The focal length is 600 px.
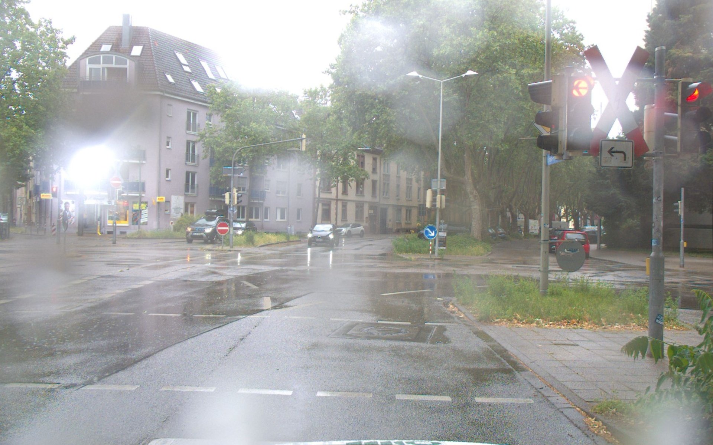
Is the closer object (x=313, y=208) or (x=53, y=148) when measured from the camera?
(x=53, y=148)

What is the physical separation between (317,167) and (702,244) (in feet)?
207

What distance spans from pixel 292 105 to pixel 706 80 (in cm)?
5053

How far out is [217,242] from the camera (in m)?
29.8

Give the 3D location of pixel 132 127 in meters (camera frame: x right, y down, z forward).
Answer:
(-19.98, -7.56, 52.14)

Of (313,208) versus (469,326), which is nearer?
(469,326)

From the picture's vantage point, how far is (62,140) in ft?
121

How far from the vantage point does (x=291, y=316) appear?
9.11 m

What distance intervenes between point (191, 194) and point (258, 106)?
11.0 meters

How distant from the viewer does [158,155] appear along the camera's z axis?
173 feet

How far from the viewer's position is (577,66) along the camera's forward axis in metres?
7.04

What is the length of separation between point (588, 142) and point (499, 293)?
174 inches

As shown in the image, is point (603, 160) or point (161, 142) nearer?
point (603, 160)

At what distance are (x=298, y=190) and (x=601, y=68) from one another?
211 ft

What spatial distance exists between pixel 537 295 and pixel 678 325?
2512mm

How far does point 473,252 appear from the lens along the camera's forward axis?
3212cm

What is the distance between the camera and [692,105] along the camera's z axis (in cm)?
685

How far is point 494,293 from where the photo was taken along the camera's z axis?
11.0m

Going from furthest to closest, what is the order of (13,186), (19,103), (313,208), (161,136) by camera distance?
(313,208)
(13,186)
(161,136)
(19,103)

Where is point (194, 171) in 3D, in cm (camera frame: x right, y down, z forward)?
(-1579, -421, 5638)

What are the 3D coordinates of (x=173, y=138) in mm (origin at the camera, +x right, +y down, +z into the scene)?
(-17012, -6908, 54131)

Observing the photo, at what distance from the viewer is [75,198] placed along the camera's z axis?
52554mm

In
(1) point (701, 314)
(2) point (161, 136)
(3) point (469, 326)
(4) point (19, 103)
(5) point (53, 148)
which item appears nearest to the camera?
(3) point (469, 326)
